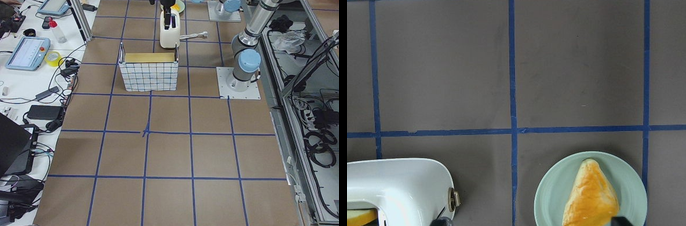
After a 60 cm push forward along its pointing axis, is the end effector still shy of the small knob located at (453, 199)? no
Would a move to the left bring the gripper in line with the toaster located at (384, 190)? yes
Which way is the small knob located at (453, 199) from the fingertips, left or right, and how far? Roughly is fine. 10 cm to the left
Is the toaster located at (384, 190) still farther away than 10 cm along the line the tool tip is pointing? yes
